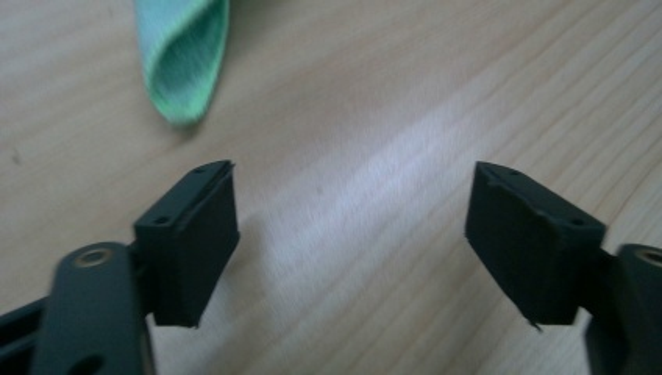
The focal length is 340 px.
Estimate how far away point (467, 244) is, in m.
0.115
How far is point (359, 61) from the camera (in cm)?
14.8
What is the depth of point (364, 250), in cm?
11.3
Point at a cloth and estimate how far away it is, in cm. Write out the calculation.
Position in the image: (186, 64)
Endpoints: (142, 63), (220, 63)
Span in the image = 220 - 142 = 78 px
Physical span ~ 2.9 cm
Distance from the camera = focal length * physical span / span in the image = 340 * 2.9 / 78 = 12.6 cm
